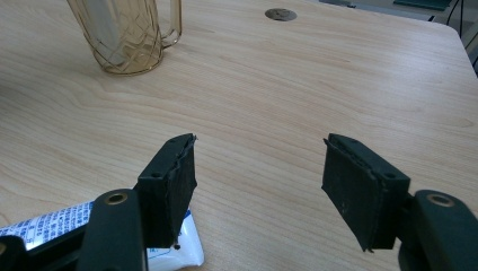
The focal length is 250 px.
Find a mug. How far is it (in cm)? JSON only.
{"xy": [129, 42], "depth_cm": 23.7}
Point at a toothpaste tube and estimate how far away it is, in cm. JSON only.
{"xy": [41, 228], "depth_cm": 11.7}
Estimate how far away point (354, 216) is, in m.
0.08
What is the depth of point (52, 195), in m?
0.16
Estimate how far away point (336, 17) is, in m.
0.38
